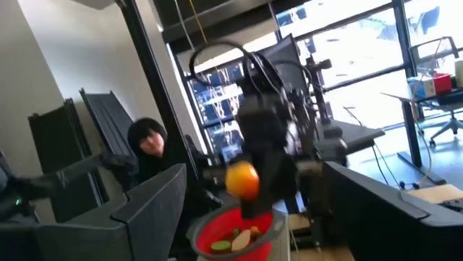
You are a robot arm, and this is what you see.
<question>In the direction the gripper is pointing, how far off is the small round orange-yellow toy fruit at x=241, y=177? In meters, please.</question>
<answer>0.097</answer>
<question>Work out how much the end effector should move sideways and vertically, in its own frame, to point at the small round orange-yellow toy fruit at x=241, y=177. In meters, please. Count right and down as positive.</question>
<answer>[-0.005, 0.065]</answer>
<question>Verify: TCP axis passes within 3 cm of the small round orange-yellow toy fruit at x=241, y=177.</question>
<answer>Nope.</answer>
